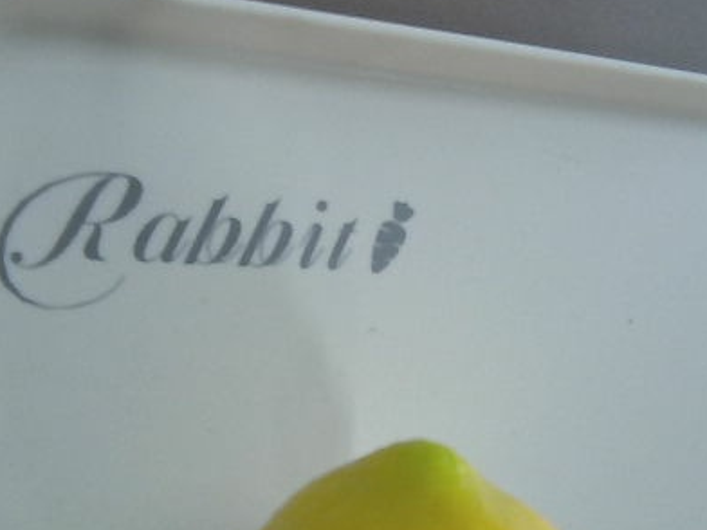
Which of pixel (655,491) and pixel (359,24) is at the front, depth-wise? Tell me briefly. Pixel (359,24), I think.
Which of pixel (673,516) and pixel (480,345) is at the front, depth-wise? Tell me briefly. Pixel (480,345), I think.
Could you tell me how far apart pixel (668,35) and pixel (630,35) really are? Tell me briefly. About 1.4 centimetres.
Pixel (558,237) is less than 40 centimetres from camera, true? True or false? True.
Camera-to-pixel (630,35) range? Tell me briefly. That's 22.0 centimetres.
